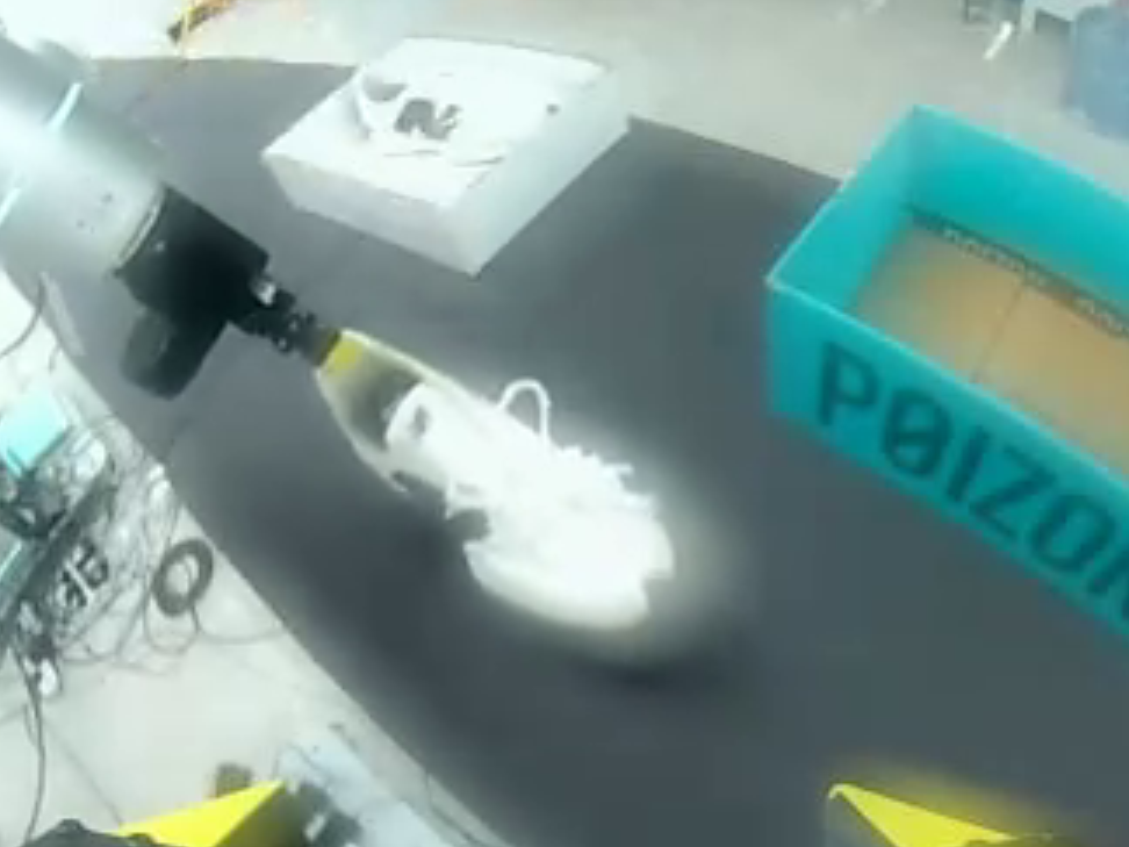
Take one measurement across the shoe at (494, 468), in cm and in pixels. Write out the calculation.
Actual size ≈ 26.1 cm
Edges: (355, 335), (649, 617)
Size in pixels = √((649 − 355)² + (617 − 335)²) = 407 px
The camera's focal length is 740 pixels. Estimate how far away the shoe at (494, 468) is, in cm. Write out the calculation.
Distance = focal length × actual size ÷ size in pixels = 740 × 26.1 ÷ 407 = 47.5 cm
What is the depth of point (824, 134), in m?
1.839
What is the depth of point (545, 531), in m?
0.449
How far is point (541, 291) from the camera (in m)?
0.719
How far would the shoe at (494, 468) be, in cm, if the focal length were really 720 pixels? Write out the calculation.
Distance = focal length × actual size ÷ size in pixels = 720 × 26.1 ÷ 407 = 46.2 cm
